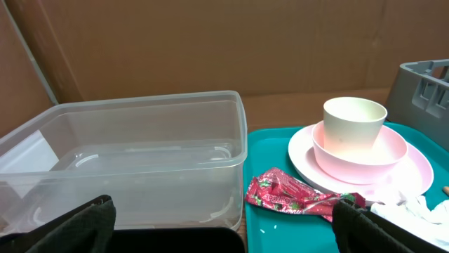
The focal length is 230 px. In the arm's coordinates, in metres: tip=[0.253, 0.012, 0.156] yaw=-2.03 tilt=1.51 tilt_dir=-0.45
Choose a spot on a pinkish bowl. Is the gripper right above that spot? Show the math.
Pinkish bowl: pixel (359, 152)
Spot straight below the gripper: below the image
Offset right in the image ≈ 0.171 m
Offset up in the image ≈ 0.179 m
Image right, in the arm's axes = (cos(yaw), sin(yaw)) = (cos(-2.03), sin(-2.03)) = (-0.443, -0.896)
Image up, in the arm's axes = (-sin(yaw), cos(yaw)) = (0.896, -0.443)
Move = offset right · image right + offset up · image up = 0.171 · (-0.443, -0.896) + 0.179 · (0.896, -0.443) = (0.085, -0.233) m
New position = tip + move = (0.253, 0.012) + (0.085, -0.233) = (0.338, -0.221) m
Length of the move = √(0.085² + (-0.233)²) = 0.248 m
Lined up (within 0.02 m)? 0.248 ≥ 0.02, so no
